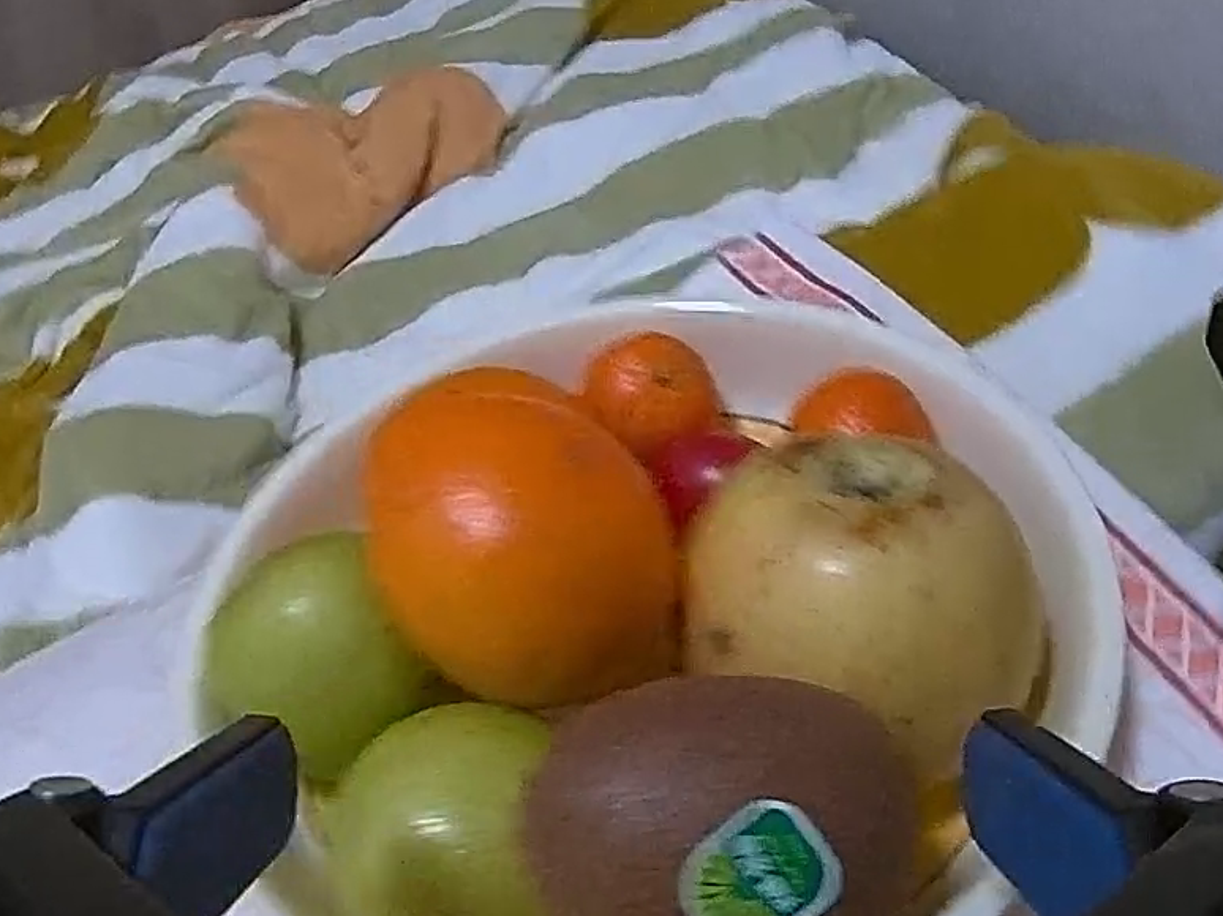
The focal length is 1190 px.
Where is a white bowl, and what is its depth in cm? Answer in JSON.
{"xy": [1080, 501], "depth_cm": 23.8}
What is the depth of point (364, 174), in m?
0.788
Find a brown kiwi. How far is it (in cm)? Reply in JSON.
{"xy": [724, 840], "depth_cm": 15.4}
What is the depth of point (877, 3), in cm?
107.0
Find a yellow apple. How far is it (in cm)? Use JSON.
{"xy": [858, 580], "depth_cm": 19.8}
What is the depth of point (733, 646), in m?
0.205
